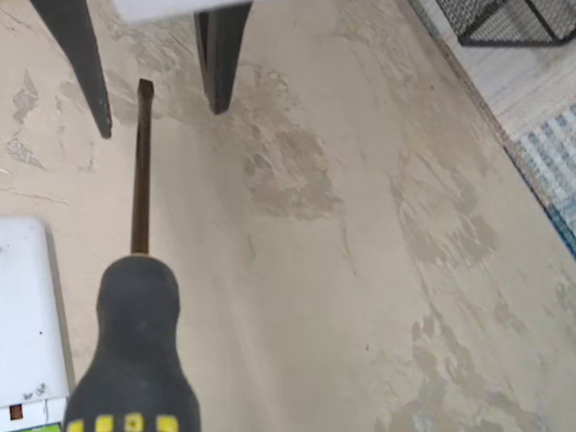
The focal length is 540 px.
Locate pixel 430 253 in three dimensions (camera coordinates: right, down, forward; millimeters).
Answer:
(99, 25, 468)

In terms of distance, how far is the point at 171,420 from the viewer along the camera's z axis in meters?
0.083

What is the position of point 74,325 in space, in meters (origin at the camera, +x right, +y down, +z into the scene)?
(-0.117, 0.057, 0.284)

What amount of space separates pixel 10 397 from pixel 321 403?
0.610 ft

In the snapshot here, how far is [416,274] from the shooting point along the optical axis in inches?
17.67

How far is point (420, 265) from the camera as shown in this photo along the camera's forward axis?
0.455 meters

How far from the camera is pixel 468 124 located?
586mm

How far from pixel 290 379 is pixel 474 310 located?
0.176 metres

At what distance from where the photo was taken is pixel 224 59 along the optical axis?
0.593ft

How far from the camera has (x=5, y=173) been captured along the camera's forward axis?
0.973 feet

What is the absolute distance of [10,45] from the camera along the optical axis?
0.339 metres

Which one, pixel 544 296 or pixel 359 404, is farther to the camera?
pixel 544 296

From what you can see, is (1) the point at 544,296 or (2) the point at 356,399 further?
(1) the point at 544,296

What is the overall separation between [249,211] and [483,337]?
191 millimetres

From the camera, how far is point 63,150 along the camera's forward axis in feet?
1.072

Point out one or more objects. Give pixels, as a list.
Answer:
- screwdriver (140,172)

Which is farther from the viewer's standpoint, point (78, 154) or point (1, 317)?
point (78, 154)

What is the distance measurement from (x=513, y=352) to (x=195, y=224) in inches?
9.92
